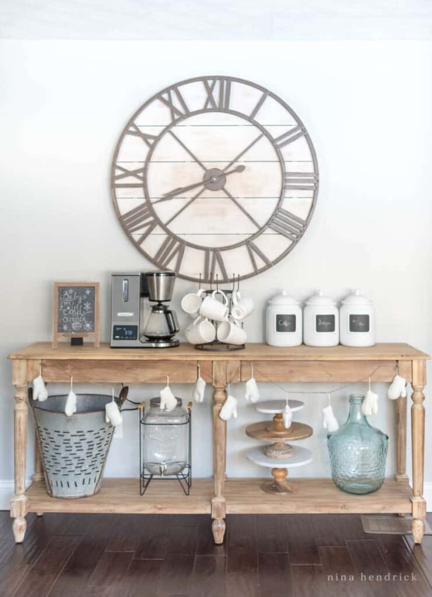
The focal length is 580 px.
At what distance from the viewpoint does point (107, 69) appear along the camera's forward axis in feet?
9.39

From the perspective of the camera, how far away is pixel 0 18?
2641mm

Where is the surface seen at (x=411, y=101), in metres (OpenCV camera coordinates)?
(0.96, -0.96, 2.83)

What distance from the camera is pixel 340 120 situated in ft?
9.33

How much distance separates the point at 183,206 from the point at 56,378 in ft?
3.33

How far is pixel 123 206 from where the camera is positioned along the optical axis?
2857mm

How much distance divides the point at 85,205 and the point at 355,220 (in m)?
1.34

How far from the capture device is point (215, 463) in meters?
2.48

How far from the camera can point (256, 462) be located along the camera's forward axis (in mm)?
2586

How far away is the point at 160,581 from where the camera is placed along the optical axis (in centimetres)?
217

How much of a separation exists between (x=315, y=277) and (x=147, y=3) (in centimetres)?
145

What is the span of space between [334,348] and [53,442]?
1314mm

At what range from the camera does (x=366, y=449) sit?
2629 mm

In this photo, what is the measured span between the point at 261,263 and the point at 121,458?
1193 millimetres

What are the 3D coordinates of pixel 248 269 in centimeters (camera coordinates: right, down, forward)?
(16, -14, 285)

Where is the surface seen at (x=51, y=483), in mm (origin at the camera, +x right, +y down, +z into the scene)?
(-727, 815, 2557)

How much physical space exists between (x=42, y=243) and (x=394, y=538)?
214cm

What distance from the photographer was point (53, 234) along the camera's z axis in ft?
9.50
